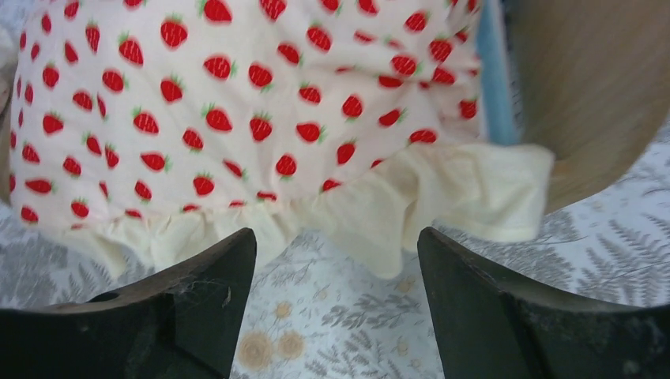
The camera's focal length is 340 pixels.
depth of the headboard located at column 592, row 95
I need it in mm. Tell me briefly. The headboard located at column 592, row 95 lies at roughly 208 millimeters from the camera.
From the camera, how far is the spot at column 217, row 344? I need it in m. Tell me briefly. The spot at column 217, row 344 appears at a camera distance of 0.104 meters.
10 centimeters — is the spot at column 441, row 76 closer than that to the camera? Nope
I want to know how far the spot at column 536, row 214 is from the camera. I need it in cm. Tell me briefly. The spot at column 536, row 214 lies at roughly 21.6 centimeters from the camera.
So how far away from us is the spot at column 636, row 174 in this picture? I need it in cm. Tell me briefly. The spot at column 636, row 174 is at a depth of 34.6 centimeters.
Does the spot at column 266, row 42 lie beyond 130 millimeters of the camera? Yep
